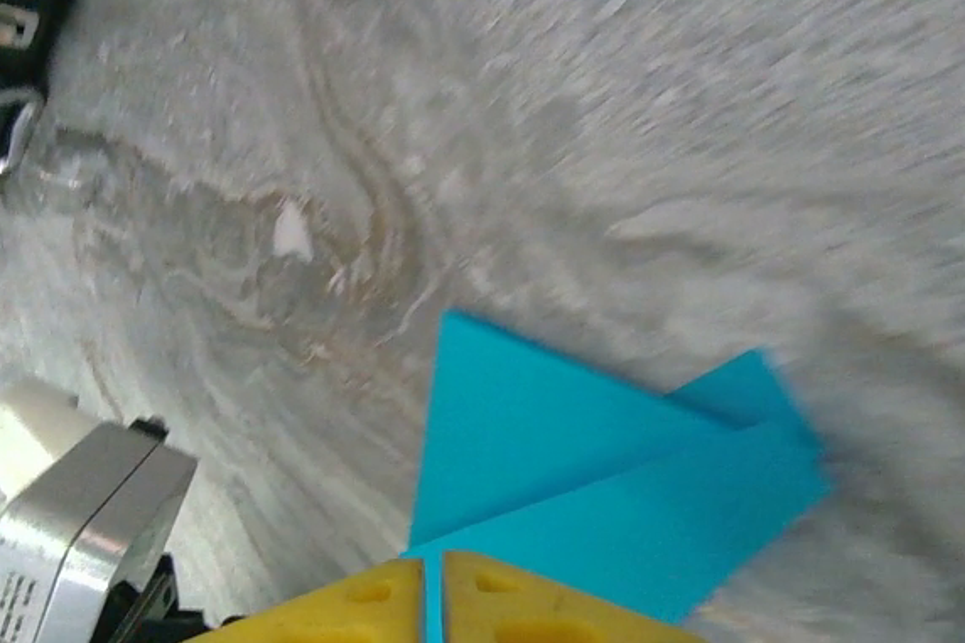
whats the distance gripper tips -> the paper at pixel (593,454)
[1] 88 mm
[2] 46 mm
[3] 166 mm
2
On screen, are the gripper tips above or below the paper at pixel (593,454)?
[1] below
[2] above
1
